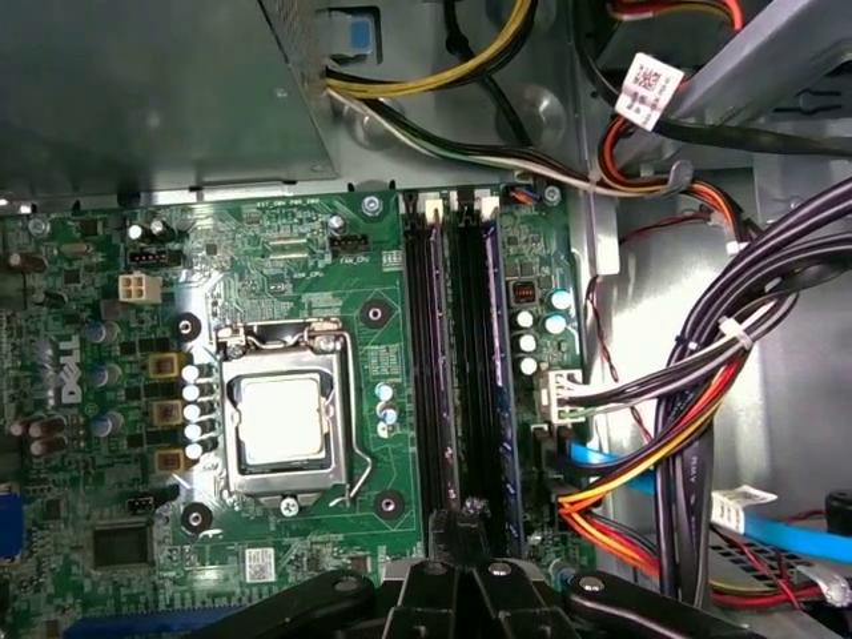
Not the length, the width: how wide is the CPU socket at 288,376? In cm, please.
roughly 5.0 cm
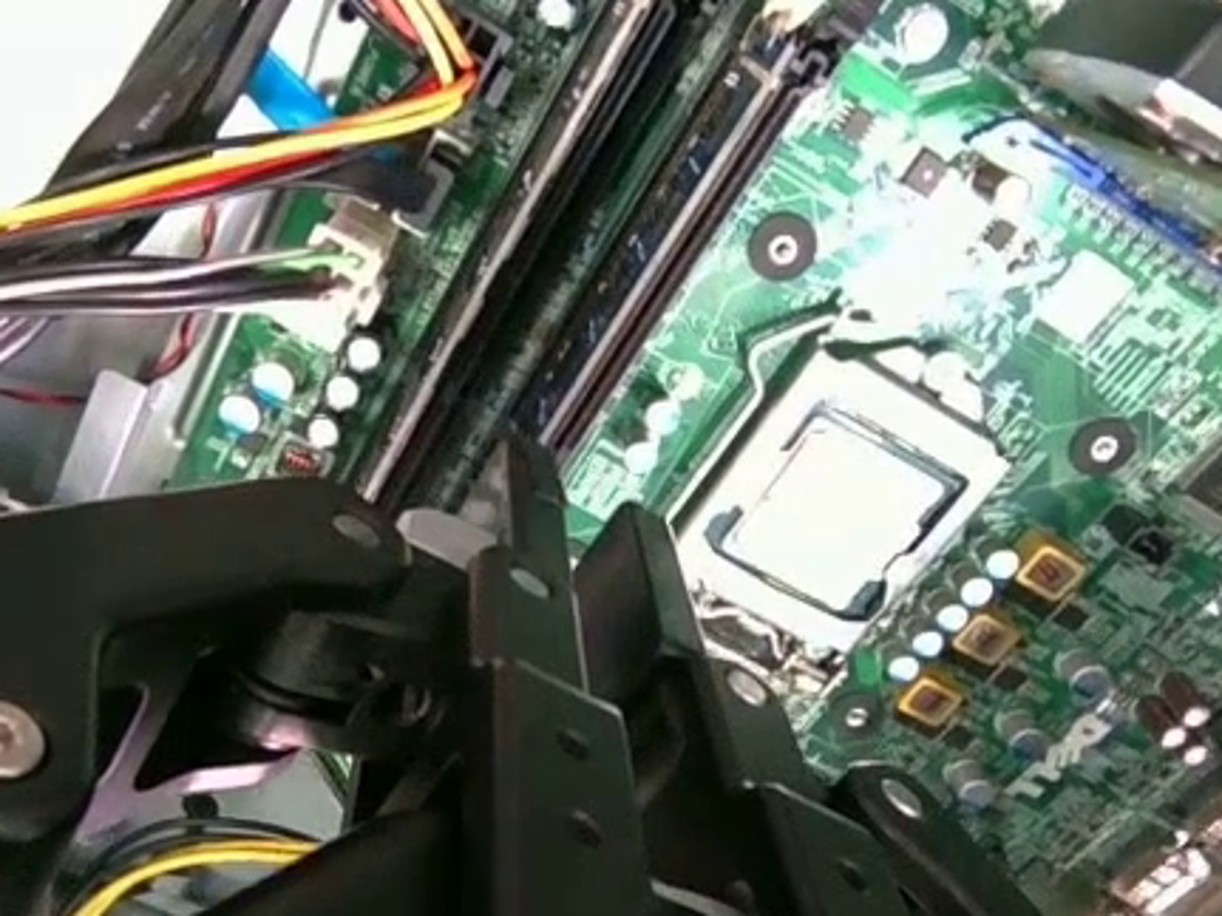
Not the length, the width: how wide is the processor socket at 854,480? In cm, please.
roughly 5.4 cm
